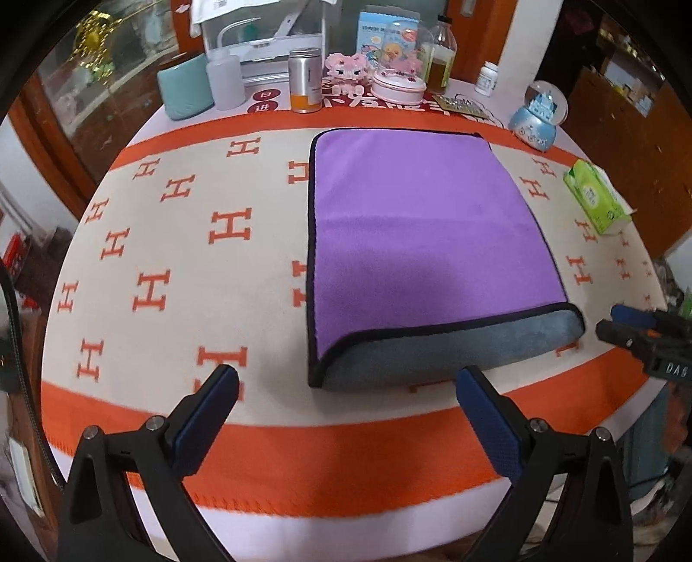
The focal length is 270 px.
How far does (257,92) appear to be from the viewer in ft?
1.346

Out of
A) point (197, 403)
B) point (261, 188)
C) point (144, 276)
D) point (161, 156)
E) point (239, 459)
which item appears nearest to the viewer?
point (197, 403)

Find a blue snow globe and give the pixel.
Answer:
(539,113)

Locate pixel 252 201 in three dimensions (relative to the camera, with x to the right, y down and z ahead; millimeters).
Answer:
(-101, -101, 269)

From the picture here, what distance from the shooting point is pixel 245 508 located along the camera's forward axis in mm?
146

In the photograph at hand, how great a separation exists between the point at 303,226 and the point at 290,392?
0.156m

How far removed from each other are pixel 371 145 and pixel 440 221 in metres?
0.145

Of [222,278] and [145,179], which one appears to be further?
[145,179]

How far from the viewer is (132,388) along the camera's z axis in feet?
0.579

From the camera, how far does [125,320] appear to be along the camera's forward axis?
0.665 ft

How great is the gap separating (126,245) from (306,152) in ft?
0.850

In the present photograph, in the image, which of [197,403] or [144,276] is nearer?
[197,403]

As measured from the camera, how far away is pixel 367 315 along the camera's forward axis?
0.215 m

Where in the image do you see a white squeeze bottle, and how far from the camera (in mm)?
(224, 80), 322 mm

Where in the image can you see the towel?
(424, 225)

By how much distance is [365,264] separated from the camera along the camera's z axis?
23.5 cm

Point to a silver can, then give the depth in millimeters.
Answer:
(305, 80), 306 millimeters

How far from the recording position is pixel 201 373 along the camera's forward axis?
0.191 metres

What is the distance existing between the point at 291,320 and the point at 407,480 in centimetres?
16.1

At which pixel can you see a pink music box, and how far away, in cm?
(398, 84), 36.1 cm

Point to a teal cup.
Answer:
[185,87]

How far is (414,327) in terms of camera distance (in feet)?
0.667

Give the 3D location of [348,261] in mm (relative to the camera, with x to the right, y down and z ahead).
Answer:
(3, -28, 235)
